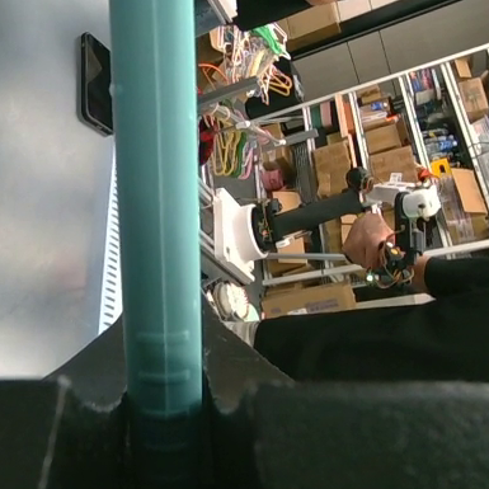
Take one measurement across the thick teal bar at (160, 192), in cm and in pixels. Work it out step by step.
Actual span ≈ 1.1 cm
Edge pixels: (118, 194), (197, 192)
Span in pixels = sqrt((197 - 118)^2 + (194 - 192)^2) = 79 px
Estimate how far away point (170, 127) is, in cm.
6.3
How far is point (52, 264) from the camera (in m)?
0.568
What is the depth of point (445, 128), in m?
4.017
